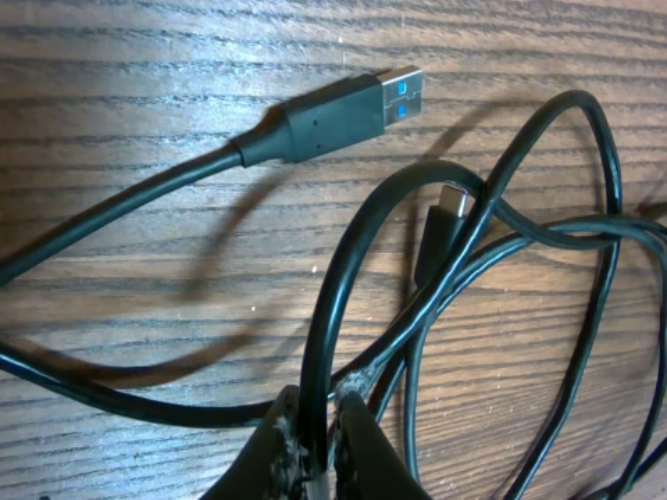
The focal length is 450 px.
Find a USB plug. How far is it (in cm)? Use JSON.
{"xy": [335, 117], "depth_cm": 10.5}
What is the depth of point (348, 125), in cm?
10.7
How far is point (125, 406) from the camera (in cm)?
10.8
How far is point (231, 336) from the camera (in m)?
0.118
